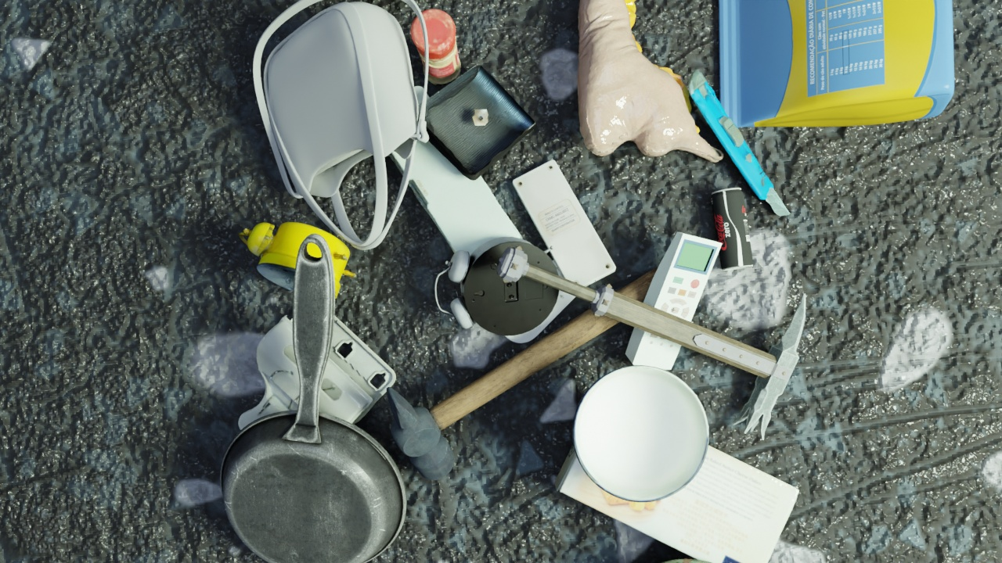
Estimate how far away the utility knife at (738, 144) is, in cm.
73.1
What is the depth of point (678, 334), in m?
0.662
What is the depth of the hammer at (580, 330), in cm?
70.8
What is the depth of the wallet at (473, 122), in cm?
72.7
